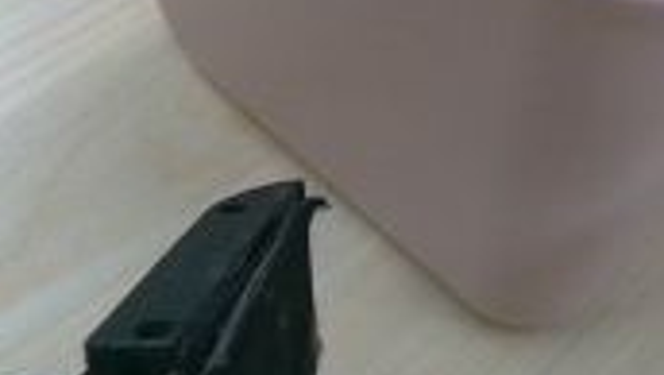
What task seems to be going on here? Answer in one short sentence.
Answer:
A black gripper seems to be near a pinkish object, but the exact task isn't clear.
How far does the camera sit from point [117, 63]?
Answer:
around 25.4 centimetres
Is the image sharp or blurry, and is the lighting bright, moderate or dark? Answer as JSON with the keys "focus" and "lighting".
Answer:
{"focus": "blurry", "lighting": "moderate"}
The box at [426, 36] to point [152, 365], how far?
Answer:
around 7.4 centimetres
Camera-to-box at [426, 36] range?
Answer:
around 12.7 centimetres
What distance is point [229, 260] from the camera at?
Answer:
around 8.3 centimetres
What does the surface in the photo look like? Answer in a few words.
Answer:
Pale surface with wood grain
